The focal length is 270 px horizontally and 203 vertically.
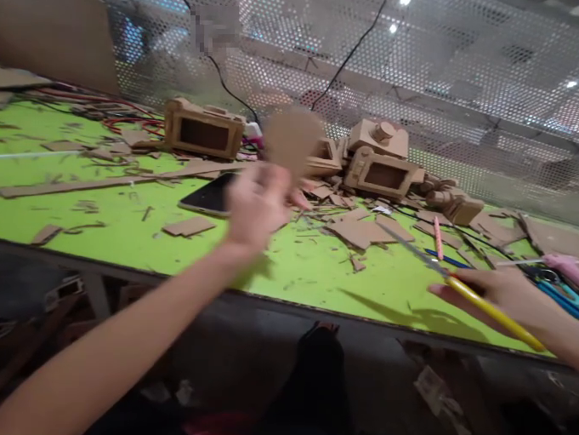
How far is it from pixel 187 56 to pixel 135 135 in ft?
2.925

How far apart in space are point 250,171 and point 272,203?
0.050 metres

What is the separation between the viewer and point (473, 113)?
634 mm

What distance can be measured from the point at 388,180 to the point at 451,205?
173 mm

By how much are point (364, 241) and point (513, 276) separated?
207 mm

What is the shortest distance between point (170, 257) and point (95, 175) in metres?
0.252

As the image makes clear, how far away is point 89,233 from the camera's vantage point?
331 mm

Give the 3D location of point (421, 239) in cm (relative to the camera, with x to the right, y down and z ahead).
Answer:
(24.7, 5.6, 48.3)

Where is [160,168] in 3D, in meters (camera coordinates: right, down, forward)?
(-0.222, -0.112, 0.509)

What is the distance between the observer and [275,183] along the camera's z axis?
10.31 inches

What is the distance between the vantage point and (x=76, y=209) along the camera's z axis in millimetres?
367

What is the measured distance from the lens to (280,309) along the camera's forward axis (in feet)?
0.951

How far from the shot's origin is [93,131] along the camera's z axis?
59.8 cm

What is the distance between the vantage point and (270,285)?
11.82 inches

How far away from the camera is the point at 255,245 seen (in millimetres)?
241

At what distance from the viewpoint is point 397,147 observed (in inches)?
24.77

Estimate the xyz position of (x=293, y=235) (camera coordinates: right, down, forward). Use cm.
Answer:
(0.8, 3.5, 40.5)

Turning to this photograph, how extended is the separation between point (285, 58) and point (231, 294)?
69.1cm
